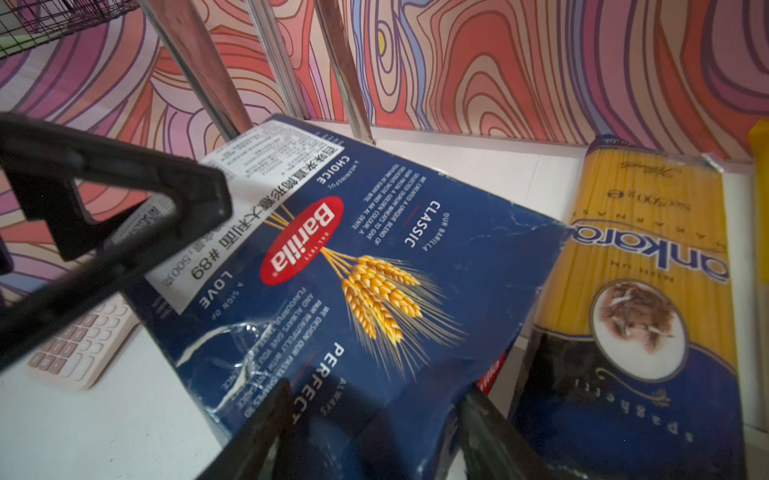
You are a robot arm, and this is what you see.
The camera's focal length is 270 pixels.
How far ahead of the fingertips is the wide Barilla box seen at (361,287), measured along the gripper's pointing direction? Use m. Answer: 0.035 m.
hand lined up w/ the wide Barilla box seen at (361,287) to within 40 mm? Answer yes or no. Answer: Yes.
